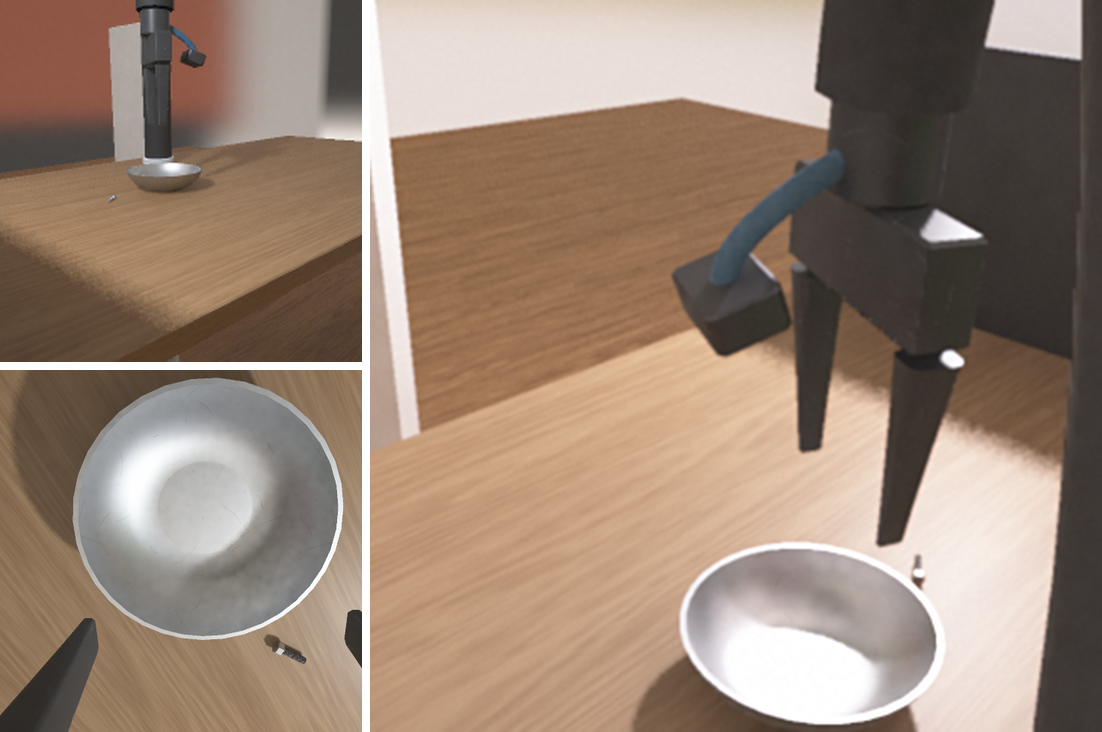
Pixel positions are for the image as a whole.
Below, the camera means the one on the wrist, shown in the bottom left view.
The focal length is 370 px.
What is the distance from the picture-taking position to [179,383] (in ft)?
0.653

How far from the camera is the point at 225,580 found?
27.5cm

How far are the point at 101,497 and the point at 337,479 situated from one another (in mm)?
145

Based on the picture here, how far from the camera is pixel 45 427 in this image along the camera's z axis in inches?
9.71

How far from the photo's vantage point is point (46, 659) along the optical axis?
311mm

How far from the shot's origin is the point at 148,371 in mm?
235

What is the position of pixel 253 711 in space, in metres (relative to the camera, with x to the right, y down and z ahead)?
(0.065, 0.144, 0.334)

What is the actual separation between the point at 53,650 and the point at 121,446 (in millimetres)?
179

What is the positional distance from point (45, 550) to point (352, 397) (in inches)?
9.31

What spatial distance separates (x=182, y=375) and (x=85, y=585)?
0.164m

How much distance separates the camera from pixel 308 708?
334 mm

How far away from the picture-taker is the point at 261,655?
31.2 cm

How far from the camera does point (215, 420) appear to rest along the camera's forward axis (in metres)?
0.231

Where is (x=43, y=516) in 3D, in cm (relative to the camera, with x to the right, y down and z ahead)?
(-9.7, -2.4, 26.8)

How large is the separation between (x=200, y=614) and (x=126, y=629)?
70 millimetres

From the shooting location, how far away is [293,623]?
0.990 ft

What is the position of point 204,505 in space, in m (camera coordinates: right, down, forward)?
(0.016, -0.032, 0.262)
